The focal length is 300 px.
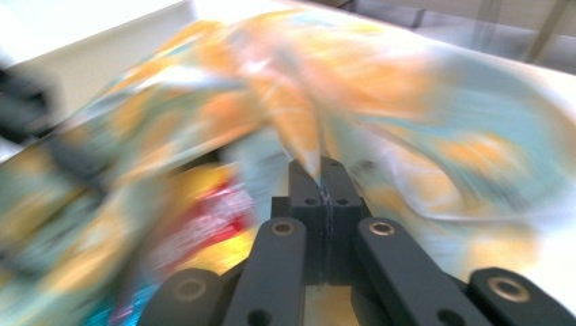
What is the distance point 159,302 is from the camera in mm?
51

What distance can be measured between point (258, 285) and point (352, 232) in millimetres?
37

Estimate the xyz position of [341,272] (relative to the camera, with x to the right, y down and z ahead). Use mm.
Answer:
(15, 31, 82)

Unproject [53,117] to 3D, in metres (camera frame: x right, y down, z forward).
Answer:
(-0.118, -0.023, 0.147)

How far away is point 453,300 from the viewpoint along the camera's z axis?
49 millimetres

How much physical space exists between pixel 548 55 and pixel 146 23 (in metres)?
1.467

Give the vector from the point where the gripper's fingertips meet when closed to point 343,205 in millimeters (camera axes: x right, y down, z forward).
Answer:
(6, 5, -32)

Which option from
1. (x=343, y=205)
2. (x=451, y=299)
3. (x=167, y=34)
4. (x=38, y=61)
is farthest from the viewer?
(x=167, y=34)

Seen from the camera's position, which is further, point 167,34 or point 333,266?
point 167,34

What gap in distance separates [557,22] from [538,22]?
0.180 ft

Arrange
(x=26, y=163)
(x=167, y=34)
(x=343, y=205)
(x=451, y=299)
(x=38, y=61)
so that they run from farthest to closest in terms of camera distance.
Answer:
(x=167, y=34) > (x=38, y=61) > (x=26, y=163) > (x=343, y=205) > (x=451, y=299)

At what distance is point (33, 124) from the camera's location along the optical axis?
139 millimetres

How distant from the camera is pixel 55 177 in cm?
14.5

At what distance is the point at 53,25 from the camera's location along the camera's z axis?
44.9cm

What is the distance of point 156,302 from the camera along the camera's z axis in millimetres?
51

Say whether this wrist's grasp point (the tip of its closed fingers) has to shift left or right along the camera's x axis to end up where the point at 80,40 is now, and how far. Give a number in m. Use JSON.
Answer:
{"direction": "left", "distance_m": 0.185}

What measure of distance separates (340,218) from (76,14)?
571mm

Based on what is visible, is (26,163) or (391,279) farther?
(26,163)

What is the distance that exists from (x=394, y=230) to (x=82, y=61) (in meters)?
0.299

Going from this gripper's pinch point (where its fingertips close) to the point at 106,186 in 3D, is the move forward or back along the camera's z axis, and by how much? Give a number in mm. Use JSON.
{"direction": "forward", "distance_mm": 23}

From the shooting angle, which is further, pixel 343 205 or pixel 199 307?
pixel 343 205

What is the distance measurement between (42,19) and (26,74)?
41.4 centimetres

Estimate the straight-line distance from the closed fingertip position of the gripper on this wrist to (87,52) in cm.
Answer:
25.7

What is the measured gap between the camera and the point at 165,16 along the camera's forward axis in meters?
0.288

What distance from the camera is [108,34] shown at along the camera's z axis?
0.851 ft

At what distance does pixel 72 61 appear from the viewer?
255 mm

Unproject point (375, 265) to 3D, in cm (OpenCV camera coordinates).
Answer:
(1.8, 2.1, 6.1)
